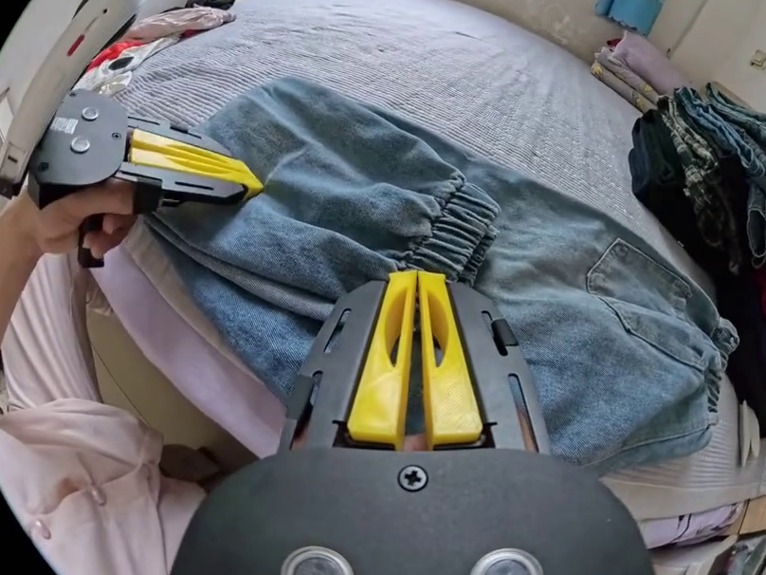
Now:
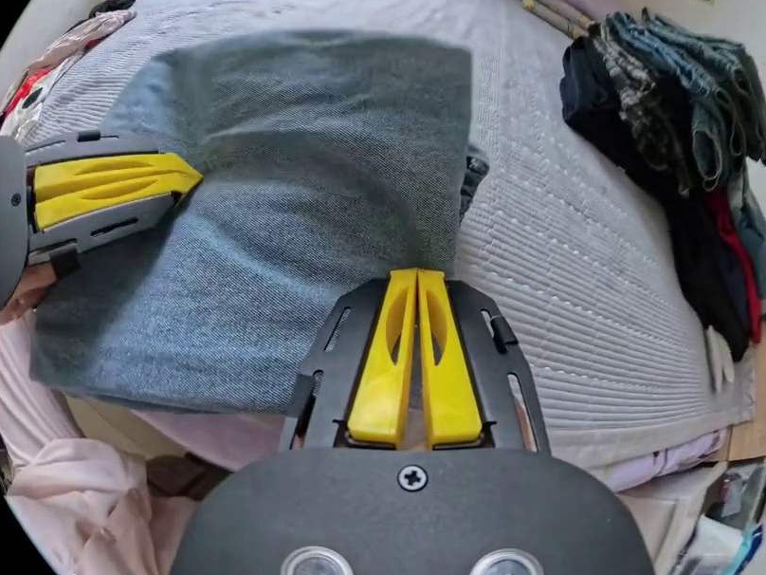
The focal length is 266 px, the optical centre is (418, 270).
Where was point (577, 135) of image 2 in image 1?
[645, 208]
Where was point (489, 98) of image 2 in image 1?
[572, 166]
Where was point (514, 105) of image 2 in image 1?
[593, 175]
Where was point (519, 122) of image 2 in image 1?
[597, 193]
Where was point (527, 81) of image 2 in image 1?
[602, 151]
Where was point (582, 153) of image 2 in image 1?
[648, 226]
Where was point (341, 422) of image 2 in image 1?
on the gripper
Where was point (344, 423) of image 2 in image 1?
on the gripper
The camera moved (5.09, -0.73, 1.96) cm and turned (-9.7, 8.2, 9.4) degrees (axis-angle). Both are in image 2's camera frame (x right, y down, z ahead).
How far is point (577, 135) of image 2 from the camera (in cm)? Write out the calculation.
Match in image 1: (645, 208)
Lens distortion: too large to triangulate
Estimated depth: about 36.4 cm
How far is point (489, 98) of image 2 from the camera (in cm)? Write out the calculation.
Match in image 1: (572, 166)
Lens distortion: too large to triangulate
Estimated depth: about 31.6 cm
